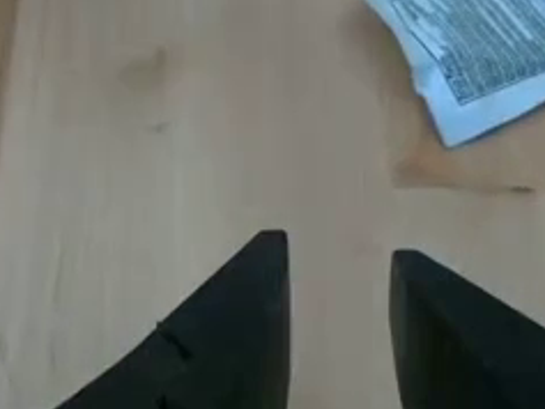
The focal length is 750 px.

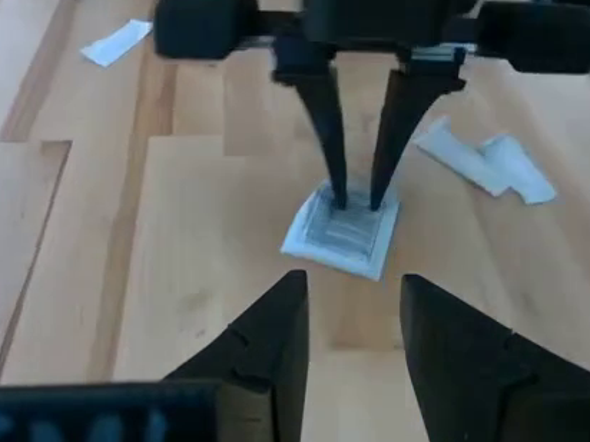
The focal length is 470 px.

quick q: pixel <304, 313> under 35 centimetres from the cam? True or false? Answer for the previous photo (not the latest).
true

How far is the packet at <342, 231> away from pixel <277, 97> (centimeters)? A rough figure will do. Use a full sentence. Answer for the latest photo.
The segment joining the packet at <342, 231> and pixel <277, 97> has a length of 12 centimetres.

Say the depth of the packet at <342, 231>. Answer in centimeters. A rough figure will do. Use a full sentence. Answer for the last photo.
The packet at <342, 231> lies at roughly 24 centimetres from the camera.

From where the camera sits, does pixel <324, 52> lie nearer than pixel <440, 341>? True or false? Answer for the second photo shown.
false

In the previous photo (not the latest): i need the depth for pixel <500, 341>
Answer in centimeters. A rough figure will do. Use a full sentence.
The depth at pixel <500, 341> is 8 centimetres.

